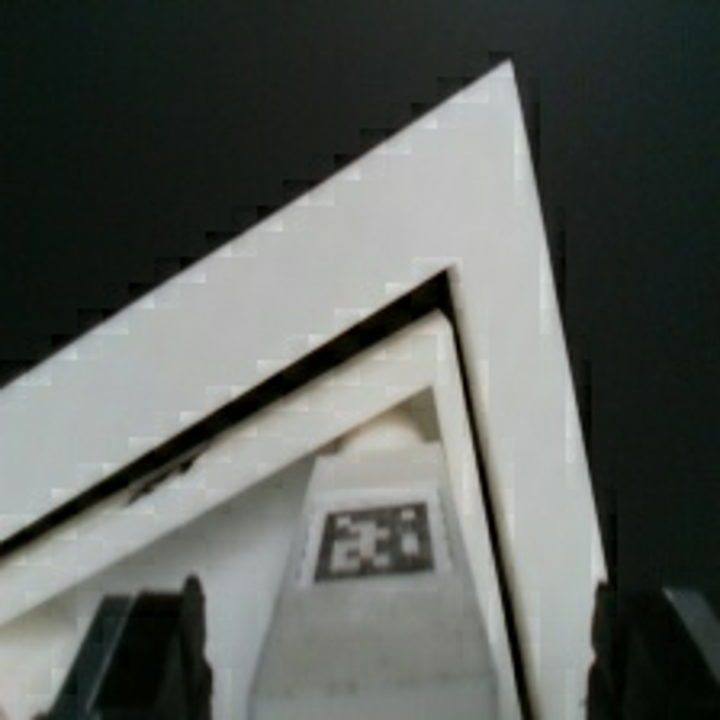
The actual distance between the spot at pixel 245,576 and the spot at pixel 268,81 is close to 8 cm.
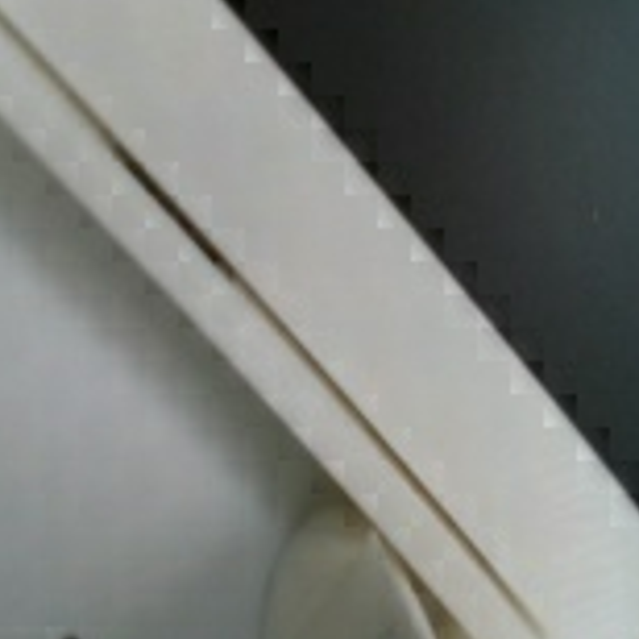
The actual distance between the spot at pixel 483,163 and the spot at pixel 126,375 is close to 8 cm.
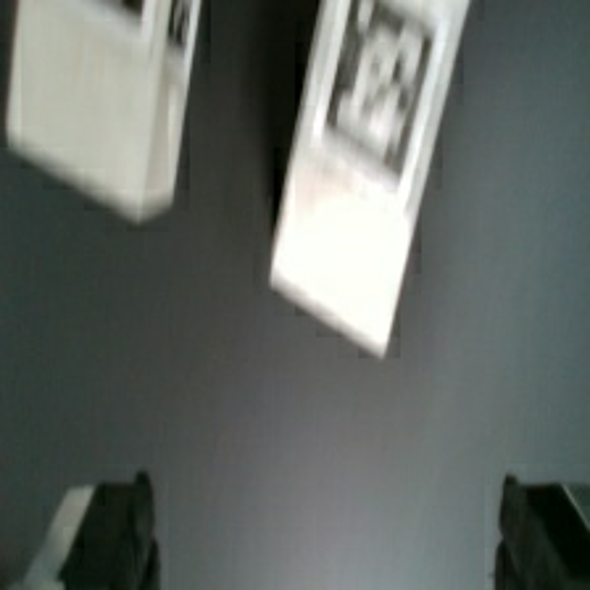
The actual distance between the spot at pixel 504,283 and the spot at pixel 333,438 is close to 6 cm.
